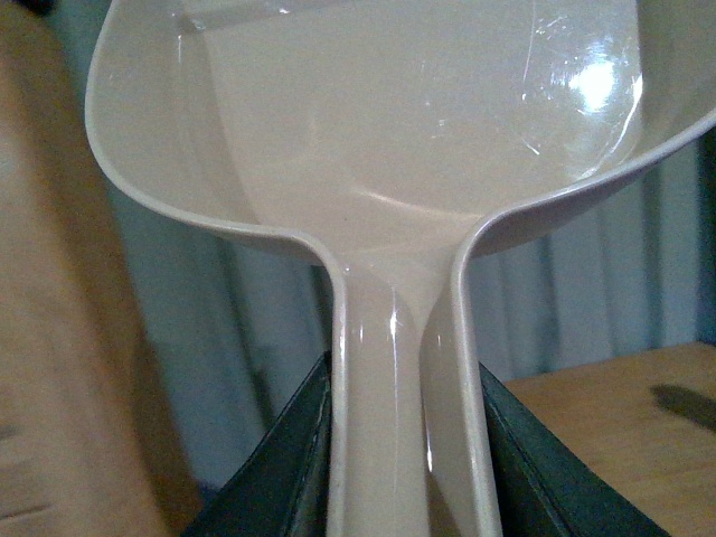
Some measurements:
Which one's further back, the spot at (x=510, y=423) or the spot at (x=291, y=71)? the spot at (x=291, y=71)
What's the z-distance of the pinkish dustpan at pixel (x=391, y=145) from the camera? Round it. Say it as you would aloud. eighteen centimetres
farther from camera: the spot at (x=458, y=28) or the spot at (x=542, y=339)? the spot at (x=542, y=339)
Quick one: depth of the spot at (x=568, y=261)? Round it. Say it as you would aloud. seventy-one centimetres
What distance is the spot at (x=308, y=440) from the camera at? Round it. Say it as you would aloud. seven centimetres
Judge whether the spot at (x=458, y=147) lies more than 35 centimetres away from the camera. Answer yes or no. no
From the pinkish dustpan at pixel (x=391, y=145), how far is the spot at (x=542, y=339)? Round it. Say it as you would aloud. sixty-five centimetres
